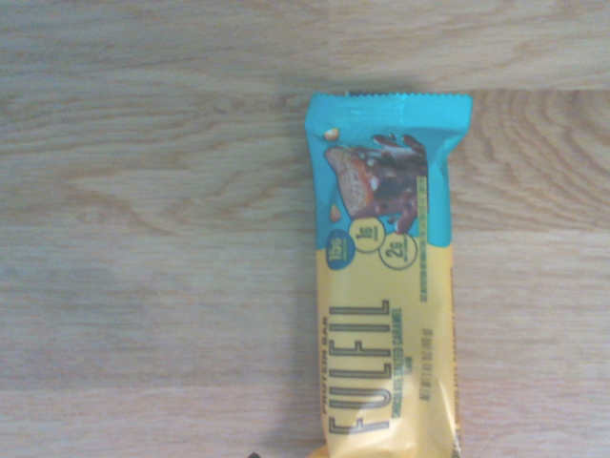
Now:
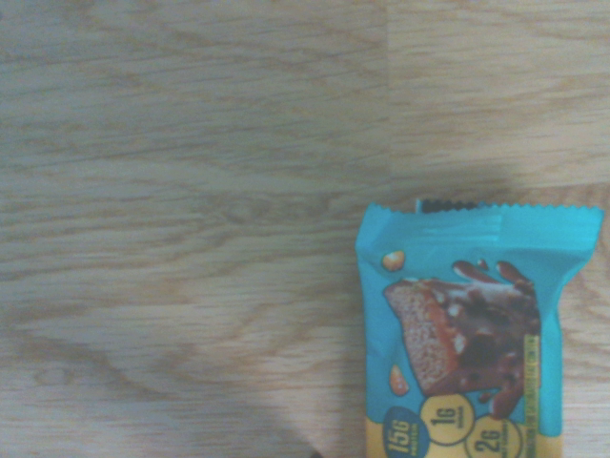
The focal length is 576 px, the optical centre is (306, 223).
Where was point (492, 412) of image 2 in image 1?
[396, 229]
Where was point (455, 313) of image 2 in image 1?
[371, 164]
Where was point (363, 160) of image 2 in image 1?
[311, 71]
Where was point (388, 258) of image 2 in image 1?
[327, 133]
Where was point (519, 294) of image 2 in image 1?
[415, 153]
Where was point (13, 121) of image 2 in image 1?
[66, 42]
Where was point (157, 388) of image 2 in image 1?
[164, 227]
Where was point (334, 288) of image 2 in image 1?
[289, 160]
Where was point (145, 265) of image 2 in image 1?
[156, 142]
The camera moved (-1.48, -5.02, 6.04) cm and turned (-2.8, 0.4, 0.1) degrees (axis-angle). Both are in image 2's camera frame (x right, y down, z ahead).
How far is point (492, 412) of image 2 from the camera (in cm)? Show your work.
Match in image 1: (396, 229)
Lens distortion: small
Without the rotation = (396, 229) rotated by (2.8, -0.4, -0.1) degrees = (392, 201)
Disparity in y = 201 - 412 = -211 px
Pixels from centre = 201 - 223 = -22 px
Depth = (focal length × move down - pixels from centre × move ahead) / disparity = (576 × (-5.02) - (-22) × 6.04) / (-211) = (-2891.52 - (-132.88)) / (-211) = -2758.64 / (-211) = 13.1 cm
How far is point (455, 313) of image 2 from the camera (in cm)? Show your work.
Match in image 1: (371, 164)
Lens distortion: small
Without the rotation = (371, 164) rotated by (2.8, -0.4, -0.1) degrees = (367, 135)
Disparity in y = 135 - 313 = -178 px
Pixels from centre = 135 - 223 = -88 px
Depth = (focal length × move down - pixels from centre × move ahead) / disparity = (576 × (-5.02) - (-88) × 6.04) / (-178) = (-2891.52 - (-531.52)) / (-178) = -2360 / (-178) = 13.3 cm
